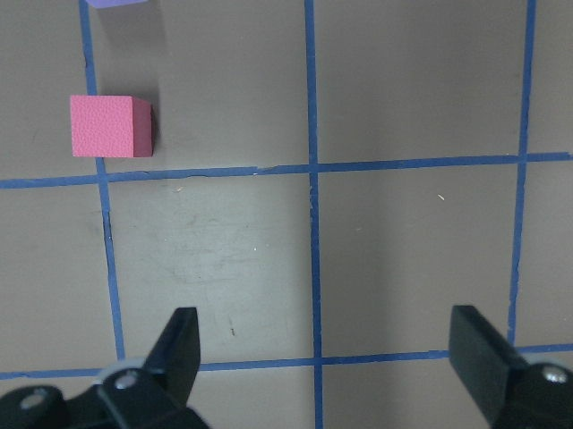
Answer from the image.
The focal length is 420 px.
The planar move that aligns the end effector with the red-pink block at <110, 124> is twenty centimetres to the left and seven centimetres up.
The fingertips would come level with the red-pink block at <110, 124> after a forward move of twenty-six centimetres.
